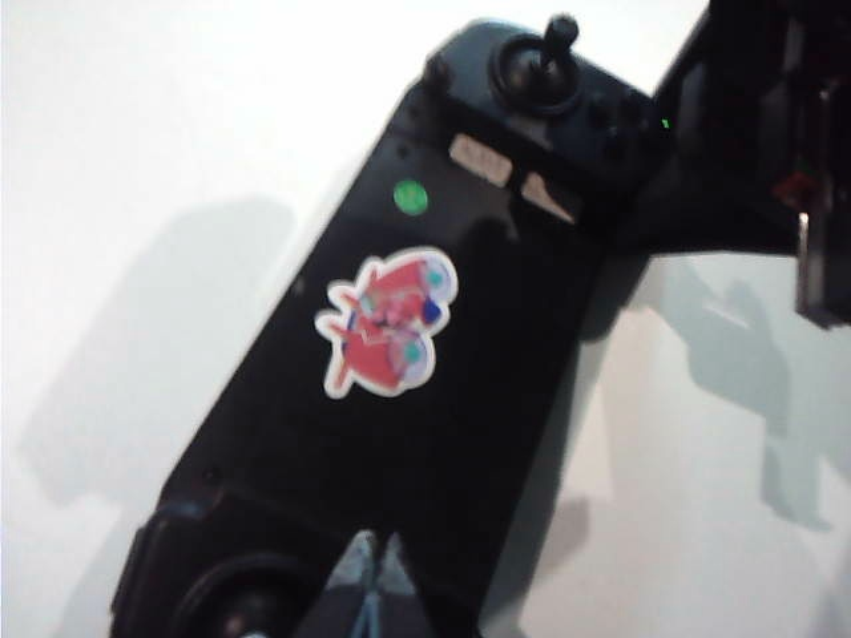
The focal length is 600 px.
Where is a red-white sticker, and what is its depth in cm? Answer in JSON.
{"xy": [388, 315], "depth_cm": 16.3}
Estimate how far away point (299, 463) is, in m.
0.143
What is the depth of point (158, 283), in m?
0.176
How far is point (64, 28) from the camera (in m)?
0.192
